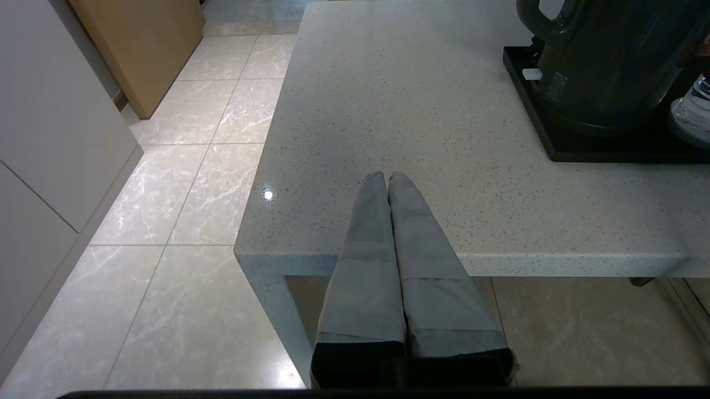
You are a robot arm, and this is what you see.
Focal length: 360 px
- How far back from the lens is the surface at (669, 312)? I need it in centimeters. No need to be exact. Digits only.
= 109
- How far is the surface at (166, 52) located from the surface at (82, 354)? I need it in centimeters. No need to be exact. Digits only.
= 175
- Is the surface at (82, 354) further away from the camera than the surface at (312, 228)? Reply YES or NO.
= YES
